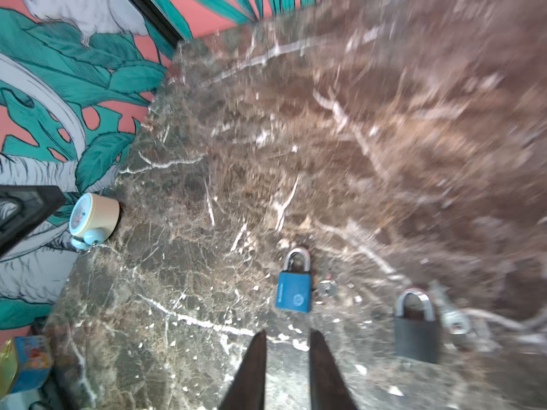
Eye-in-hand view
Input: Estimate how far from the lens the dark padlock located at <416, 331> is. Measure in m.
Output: 0.173 m
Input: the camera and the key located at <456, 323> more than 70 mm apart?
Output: Yes
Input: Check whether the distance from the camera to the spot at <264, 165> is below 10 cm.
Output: No
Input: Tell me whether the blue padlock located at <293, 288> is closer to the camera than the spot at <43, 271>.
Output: Yes
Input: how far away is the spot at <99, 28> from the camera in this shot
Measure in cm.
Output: 54.7 cm
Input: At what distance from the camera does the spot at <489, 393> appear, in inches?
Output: 5.9 in
